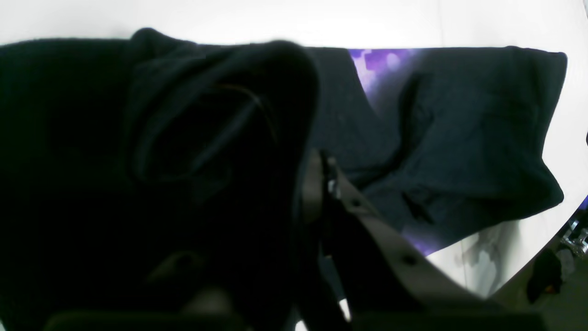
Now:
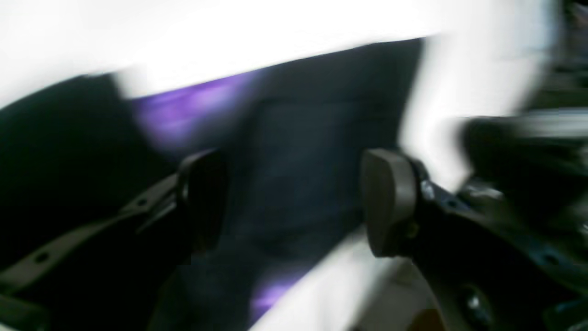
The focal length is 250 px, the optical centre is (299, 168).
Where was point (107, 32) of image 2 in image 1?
out of view
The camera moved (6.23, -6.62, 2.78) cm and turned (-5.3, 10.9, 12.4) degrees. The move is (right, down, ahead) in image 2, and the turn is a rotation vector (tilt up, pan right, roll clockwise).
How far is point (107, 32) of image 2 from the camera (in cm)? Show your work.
In image 1: out of view, so can't triangulate
Depth ~ 13.5 cm
